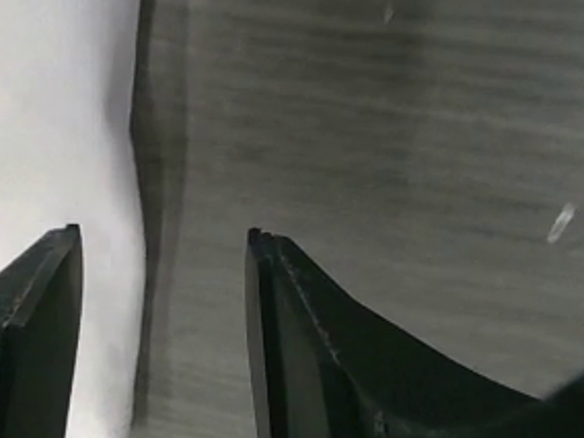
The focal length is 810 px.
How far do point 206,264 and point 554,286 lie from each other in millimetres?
75

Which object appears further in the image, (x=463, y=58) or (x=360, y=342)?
(x=463, y=58)

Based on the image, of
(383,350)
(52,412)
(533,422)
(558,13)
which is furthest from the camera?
(558,13)

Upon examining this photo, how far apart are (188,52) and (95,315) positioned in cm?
6.5

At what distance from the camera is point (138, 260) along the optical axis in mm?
181

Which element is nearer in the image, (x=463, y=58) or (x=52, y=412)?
(x=52, y=412)

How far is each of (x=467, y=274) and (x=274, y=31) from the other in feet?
0.213

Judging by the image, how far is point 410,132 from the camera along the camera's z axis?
0.544 feet

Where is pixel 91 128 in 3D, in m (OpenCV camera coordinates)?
(-0.042, -0.019, 0.163)

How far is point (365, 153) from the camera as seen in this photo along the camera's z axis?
0.170 meters

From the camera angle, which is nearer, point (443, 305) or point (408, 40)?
point (408, 40)

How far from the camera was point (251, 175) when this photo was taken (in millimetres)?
177

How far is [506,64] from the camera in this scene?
0.514ft

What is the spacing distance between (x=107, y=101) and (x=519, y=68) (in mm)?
80

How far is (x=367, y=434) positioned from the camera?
6.5cm

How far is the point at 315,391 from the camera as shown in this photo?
86 millimetres

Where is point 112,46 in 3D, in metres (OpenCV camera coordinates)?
(-0.036, -0.035, 0.157)

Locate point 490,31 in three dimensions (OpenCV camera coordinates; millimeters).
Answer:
(37, -35, 155)

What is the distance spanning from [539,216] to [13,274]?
4.12 inches

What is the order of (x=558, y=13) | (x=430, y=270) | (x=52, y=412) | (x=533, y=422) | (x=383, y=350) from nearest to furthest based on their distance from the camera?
(x=533, y=422)
(x=383, y=350)
(x=52, y=412)
(x=558, y=13)
(x=430, y=270)

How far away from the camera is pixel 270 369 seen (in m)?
0.126

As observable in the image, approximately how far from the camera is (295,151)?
17.3cm

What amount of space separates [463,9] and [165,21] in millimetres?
60
